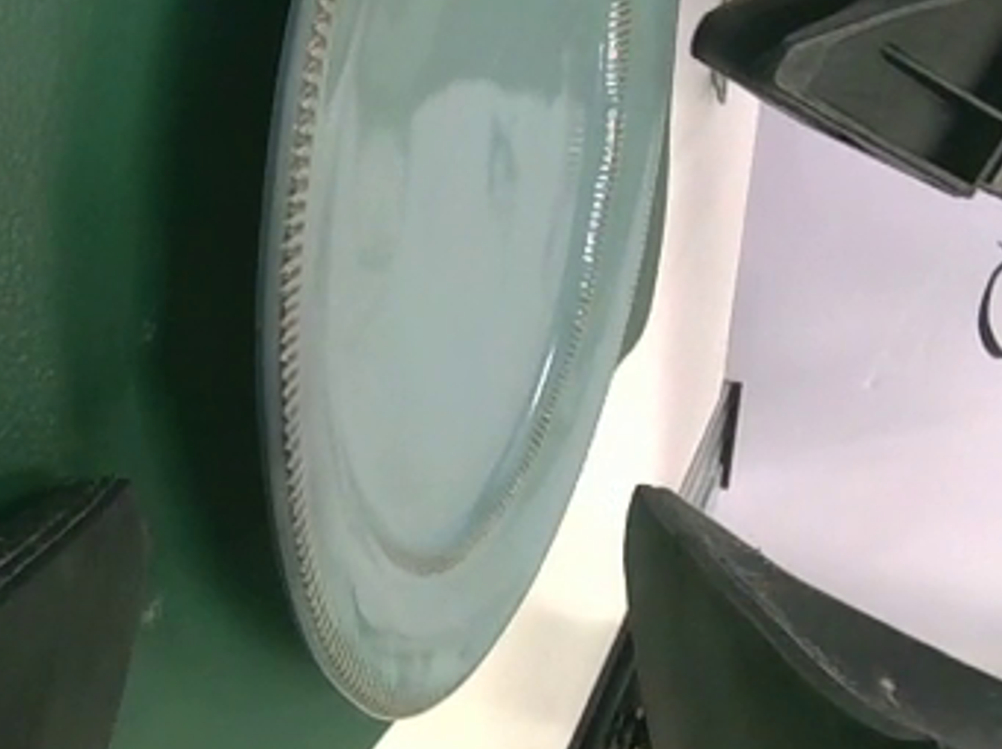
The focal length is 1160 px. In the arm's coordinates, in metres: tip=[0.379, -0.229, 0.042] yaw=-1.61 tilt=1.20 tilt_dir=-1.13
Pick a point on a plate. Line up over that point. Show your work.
Plate: pixel (480, 24)
Where the gripper would land: (269, 474)
Offset right in the image ≈ 0.105 m
Offset up in the image ≈ 0.043 m
Image right, in the arm's axes = (cos(yaw), sin(yaw)) = (cos(-1.61), sin(-1.61)) = (-0.039, -0.999)
Image up, in the arm's axes = (-sin(yaw), cos(yaw)) = (0.999, -0.039)
Move = offset right × image right + offset up × image up = 0.105 × (-0.039, -0.999) + 0.043 × (0.999, -0.039) = (0.039, -0.107) m
Target = tip + move = (0.379, -0.229) + (0.039, -0.107) = (0.418, -0.336) m
Length of the move = √(0.039² + (-0.107)²) = 0.114 m
Lined up to begin with (within 0.02 m)? 0.114 ≥ 0.02, so no
